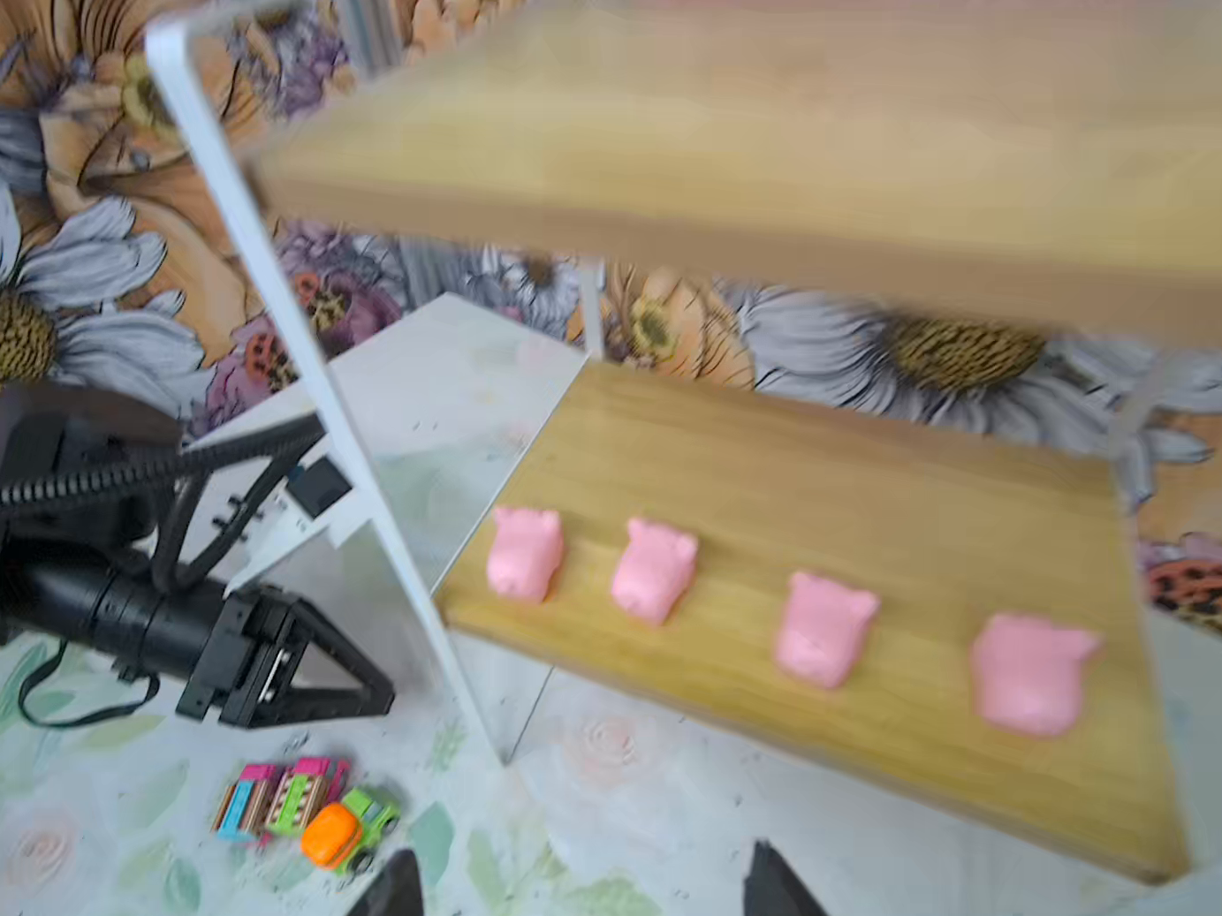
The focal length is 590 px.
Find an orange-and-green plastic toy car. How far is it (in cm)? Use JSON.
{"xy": [348, 828], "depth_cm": 34.1}
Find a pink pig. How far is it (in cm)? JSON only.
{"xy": [1026, 655], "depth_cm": 21.1}
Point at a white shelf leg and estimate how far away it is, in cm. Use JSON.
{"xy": [171, 34], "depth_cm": 12.6}
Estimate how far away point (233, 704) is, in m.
0.320
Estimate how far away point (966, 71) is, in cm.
15.2
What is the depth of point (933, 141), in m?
0.125
